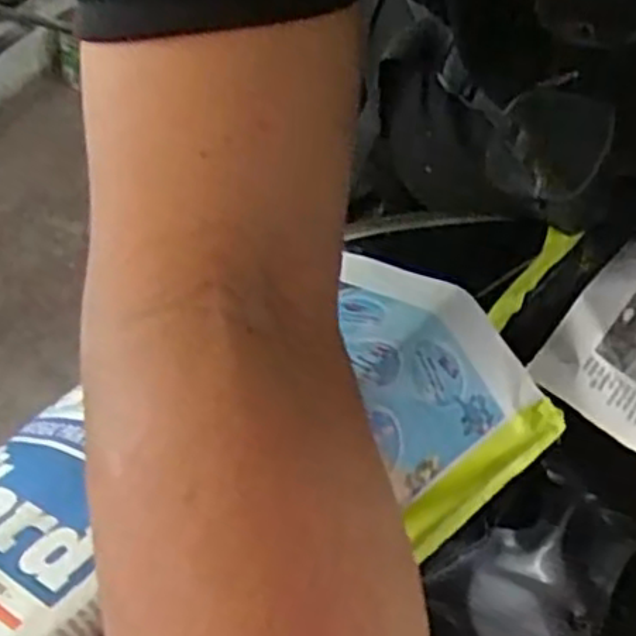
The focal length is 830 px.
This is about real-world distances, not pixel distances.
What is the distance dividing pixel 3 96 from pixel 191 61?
1.381 meters

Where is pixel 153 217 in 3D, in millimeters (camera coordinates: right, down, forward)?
(-42, -25, 210)

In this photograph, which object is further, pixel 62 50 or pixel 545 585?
pixel 62 50

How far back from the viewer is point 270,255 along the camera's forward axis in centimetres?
21.8

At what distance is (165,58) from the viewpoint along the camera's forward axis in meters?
0.205

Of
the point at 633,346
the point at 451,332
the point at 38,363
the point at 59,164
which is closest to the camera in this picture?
the point at 451,332

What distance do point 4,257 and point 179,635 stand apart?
126.7 cm

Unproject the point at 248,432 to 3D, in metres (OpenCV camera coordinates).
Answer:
(-0.016, 0.027, 0.191)

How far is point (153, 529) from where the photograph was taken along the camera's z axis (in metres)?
0.181

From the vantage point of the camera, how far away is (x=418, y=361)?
0.325 meters

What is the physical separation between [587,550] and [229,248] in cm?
24.2

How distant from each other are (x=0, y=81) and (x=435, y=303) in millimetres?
1314

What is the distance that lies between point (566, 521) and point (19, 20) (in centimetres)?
88.8

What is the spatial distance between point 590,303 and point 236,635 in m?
0.296

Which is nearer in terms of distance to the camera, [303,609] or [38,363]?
[303,609]

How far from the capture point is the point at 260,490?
0.183 meters

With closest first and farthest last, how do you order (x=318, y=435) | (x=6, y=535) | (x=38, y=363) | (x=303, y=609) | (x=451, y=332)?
(x=303, y=609) < (x=318, y=435) < (x=6, y=535) < (x=451, y=332) < (x=38, y=363)

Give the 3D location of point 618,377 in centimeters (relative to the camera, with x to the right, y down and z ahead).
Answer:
(13.7, 2.8, 39.5)

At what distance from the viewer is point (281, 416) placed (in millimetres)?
200

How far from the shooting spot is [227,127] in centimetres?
20.5

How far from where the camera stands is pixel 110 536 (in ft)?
0.623

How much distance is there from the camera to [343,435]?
0.702 feet

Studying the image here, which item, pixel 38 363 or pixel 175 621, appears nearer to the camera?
pixel 175 621
